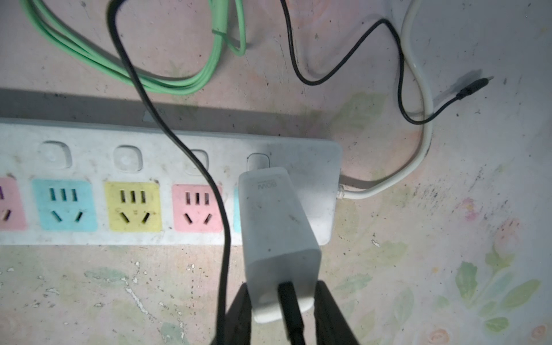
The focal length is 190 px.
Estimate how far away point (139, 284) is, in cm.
17.9
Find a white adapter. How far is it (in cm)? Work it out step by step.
Location: (282, 254)
Edge pixels: (243, 247), (316, 240)
Apparent span = sqrt((316 - 243)**2 + (247 - 240)**2) = 73 px
True span ~ 3.0 cm
Distance = focal length * true span / apparent span = 190 * 3.0 / 73 = 7.8 cm
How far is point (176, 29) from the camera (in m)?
0.139
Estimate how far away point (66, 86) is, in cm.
13.9
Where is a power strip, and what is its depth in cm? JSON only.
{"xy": [96, 183], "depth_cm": 12.7}
